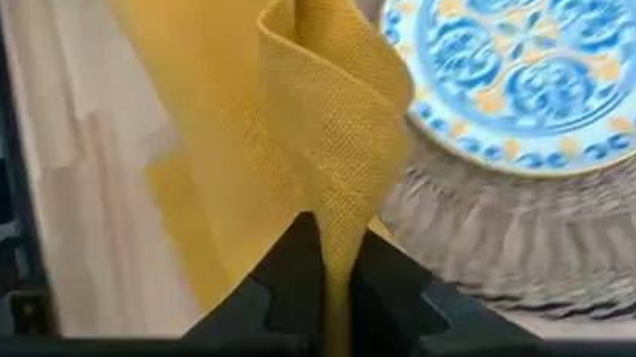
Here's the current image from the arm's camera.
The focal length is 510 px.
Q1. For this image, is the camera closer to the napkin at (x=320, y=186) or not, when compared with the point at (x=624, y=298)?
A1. Yes.

